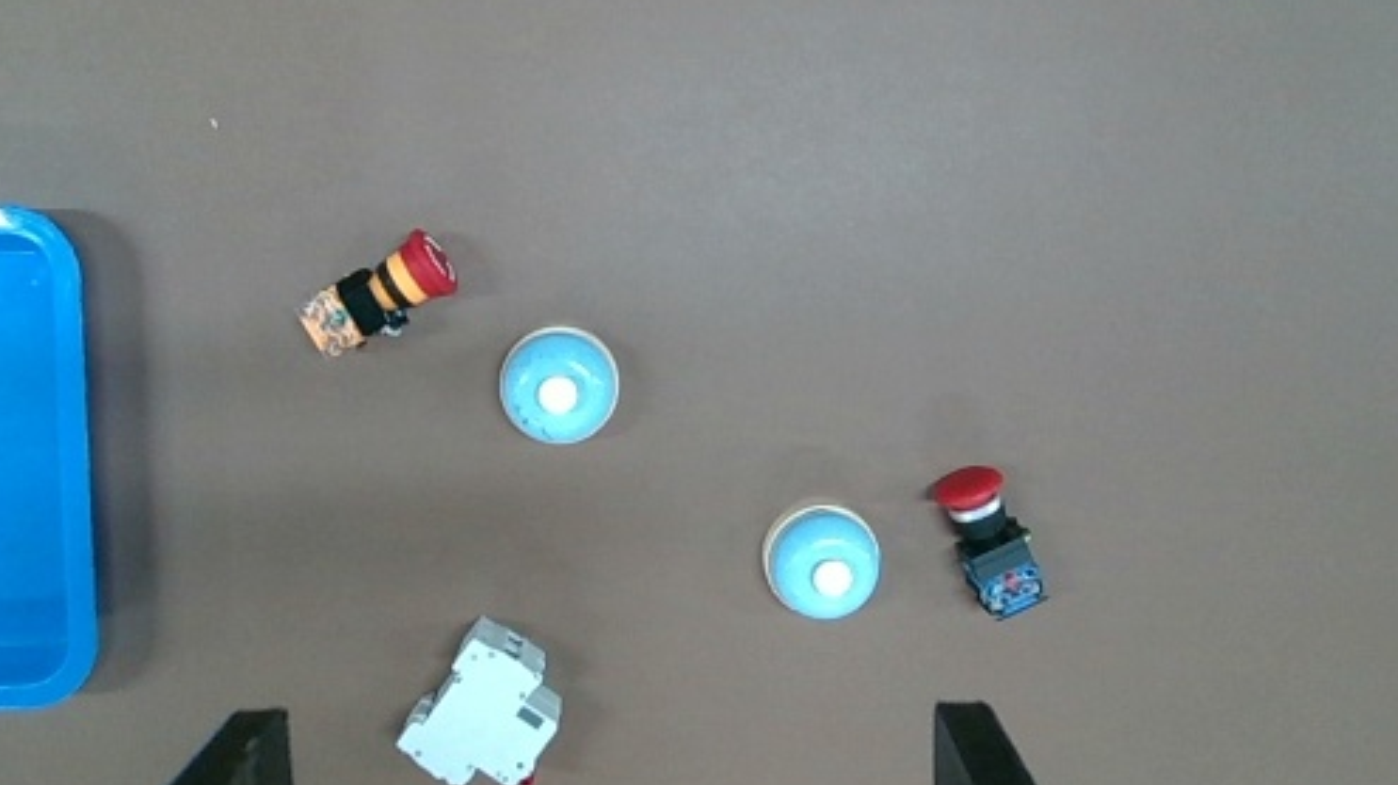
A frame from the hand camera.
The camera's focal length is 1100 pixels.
What does the white breaker measure across (centimeters)? Leave out the unit.
6.5
i need the depth for the white breaker
Answer in centimeters. Leave out the unit.
57.6
